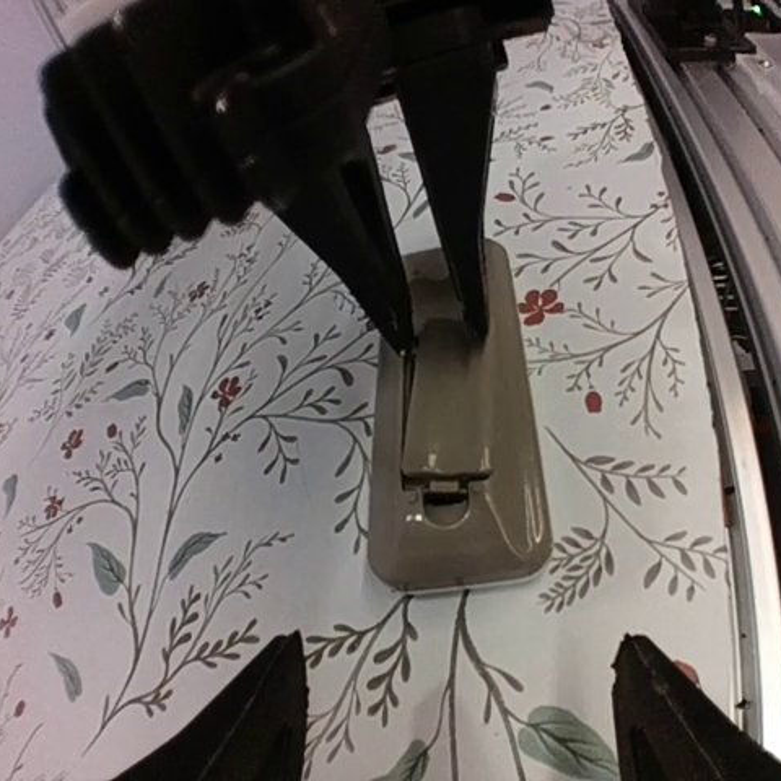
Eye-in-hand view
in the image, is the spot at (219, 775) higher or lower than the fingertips lower
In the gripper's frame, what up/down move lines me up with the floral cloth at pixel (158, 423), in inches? down 1 inch
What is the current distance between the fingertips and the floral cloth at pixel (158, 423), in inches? 7 inches
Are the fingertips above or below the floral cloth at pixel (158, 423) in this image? below
